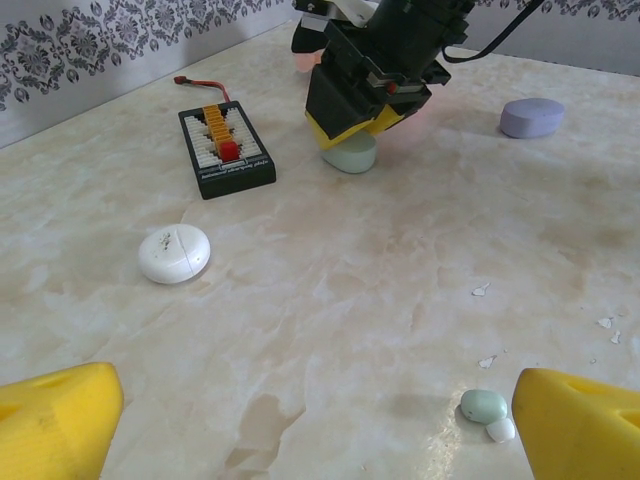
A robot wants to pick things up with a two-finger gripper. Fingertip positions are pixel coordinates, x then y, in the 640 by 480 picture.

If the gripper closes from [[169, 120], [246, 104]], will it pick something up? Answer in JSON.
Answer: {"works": false, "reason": "misses"}

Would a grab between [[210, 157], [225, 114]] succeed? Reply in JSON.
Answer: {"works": false, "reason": "too_narrow"}

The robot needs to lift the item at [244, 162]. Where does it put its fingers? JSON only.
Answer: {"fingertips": [[179, 157], [266, 136]]}

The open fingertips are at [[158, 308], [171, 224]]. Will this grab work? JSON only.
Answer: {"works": true}

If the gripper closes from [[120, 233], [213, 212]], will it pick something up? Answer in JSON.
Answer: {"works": false, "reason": "misses"}

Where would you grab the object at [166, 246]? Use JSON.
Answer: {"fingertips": [[127, 279], [224, 242]]}

